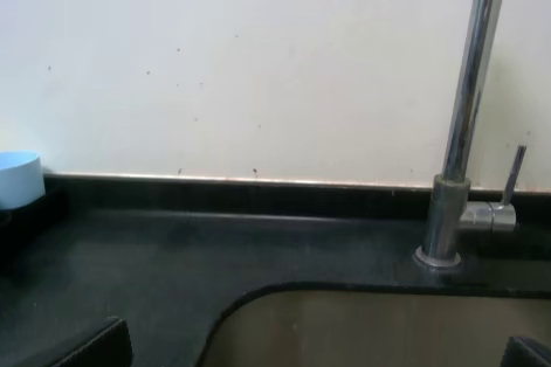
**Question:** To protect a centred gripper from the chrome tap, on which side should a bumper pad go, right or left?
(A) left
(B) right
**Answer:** B

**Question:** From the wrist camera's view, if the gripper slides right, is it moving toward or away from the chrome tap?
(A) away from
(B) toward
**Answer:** B

